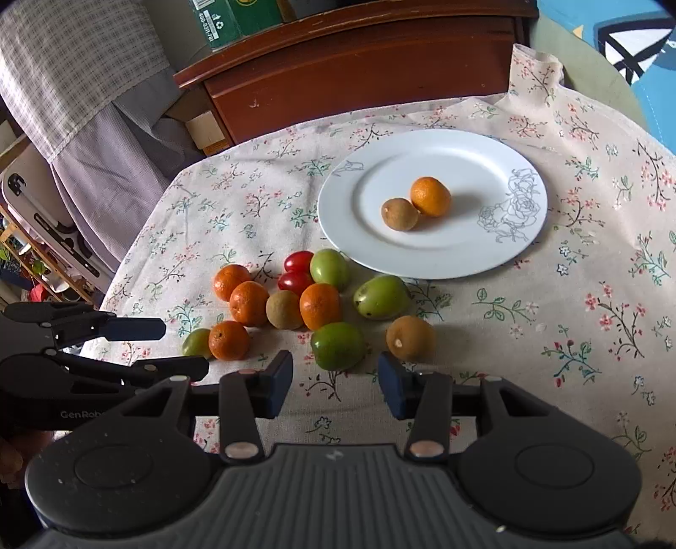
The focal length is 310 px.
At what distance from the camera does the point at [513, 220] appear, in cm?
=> I'd estimate 21.0 centimeters.
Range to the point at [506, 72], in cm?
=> I'd estimate 29.7 centimeters.
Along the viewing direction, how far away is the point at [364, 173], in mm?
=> Close to 299 millimeters.
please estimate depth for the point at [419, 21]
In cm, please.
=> Around 26.5 centimeters.
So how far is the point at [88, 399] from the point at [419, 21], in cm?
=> I get 45.3 centimeters.
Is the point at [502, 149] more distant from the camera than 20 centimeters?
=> Yes
